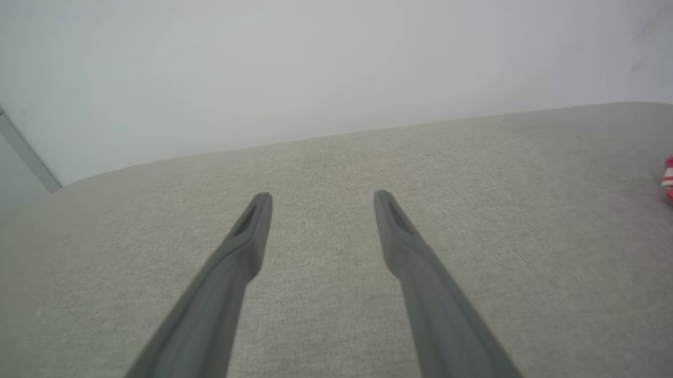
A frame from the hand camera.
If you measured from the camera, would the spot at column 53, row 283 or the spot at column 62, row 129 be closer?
the spot at column 53, row 283
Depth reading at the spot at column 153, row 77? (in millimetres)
487 millimetres
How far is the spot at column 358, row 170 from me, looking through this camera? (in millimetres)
300 millimetres
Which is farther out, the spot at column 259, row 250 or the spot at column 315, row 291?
the spot at column 315, row 291
